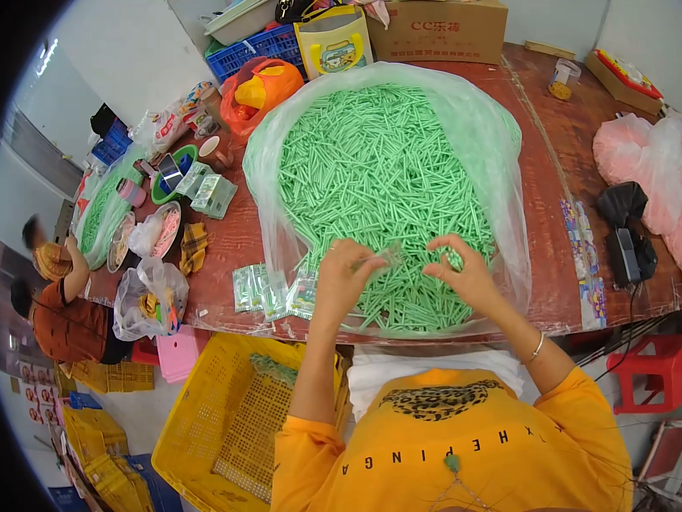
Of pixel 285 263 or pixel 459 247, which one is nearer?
pixel 459 247

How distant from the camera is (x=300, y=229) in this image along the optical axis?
51.6 cm

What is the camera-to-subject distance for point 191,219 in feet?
2.474

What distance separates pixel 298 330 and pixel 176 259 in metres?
0.492

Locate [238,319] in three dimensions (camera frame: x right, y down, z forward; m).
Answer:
(-0.244, 0.143, 0.568)

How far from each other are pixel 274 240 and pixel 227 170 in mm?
431

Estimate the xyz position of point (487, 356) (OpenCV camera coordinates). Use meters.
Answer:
(0.333, 0.235, 0.510)

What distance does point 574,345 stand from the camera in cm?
92.0

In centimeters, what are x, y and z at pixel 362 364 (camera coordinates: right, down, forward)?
(4.7, 26.3, 60.0)

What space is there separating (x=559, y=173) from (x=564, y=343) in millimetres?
959

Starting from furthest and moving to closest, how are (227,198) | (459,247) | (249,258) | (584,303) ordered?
1. (227,198)
2. (249,258)
3. (584,303)
4. (459,247)

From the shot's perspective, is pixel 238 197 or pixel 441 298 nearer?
pixel 441 298

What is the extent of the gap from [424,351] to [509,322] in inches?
11.56

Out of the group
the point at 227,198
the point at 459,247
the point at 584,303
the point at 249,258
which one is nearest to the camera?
the point at 459,247

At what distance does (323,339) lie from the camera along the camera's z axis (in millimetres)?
350

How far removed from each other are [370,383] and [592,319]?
0.538 m

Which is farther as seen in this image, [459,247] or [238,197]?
[238,197]

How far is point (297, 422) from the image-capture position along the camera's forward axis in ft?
1.112

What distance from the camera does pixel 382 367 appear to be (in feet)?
1.860

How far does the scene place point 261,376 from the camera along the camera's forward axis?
3.092ft

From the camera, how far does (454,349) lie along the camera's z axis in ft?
1.713

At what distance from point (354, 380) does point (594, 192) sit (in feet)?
2.670

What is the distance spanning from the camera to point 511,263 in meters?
0.365
